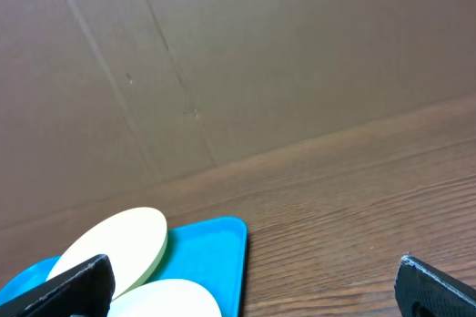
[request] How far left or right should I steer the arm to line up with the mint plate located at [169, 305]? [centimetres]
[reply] Left 9 centimetres.
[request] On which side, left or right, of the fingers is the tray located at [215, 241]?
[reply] Left.
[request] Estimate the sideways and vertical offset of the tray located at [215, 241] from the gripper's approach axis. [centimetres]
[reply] Left 5 centimetres, down 20 centimetres.
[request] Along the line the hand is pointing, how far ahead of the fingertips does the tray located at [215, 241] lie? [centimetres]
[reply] Around 26 centimetres.
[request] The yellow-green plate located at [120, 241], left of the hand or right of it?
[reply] Left.
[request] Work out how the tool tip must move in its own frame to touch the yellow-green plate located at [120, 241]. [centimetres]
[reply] Left 21 centimetres, down 24 centimetres, forward 30 centimetres.
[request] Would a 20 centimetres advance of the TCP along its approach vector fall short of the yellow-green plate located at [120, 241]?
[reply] Yes.
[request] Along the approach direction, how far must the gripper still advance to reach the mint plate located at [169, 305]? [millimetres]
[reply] Around 161 millimetres.
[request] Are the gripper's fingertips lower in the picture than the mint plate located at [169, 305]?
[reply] No.
